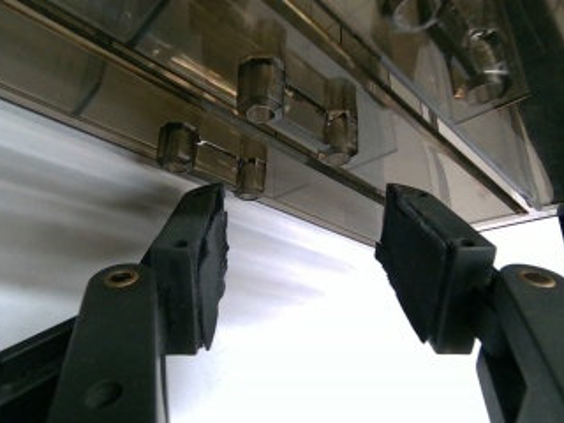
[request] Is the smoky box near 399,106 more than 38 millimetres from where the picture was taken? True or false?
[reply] true
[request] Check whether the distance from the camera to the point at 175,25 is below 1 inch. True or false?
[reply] false
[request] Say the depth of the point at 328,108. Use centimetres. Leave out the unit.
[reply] 9.2
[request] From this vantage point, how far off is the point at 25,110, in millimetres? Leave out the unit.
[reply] 94
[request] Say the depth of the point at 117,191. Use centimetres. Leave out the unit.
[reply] 10.6
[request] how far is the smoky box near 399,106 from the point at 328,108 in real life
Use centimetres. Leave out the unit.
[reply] 1.7
